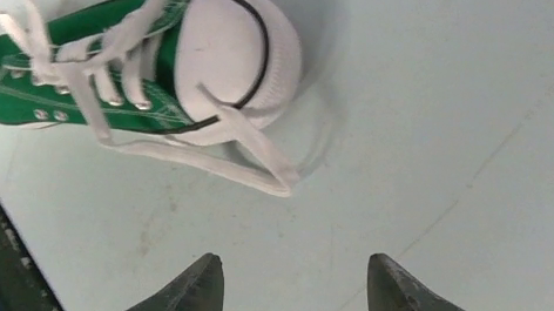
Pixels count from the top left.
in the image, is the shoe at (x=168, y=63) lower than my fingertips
nope
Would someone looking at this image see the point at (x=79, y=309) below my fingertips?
yep
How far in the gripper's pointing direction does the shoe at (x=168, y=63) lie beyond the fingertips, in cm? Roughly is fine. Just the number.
15
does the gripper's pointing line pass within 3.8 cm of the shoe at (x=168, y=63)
nope
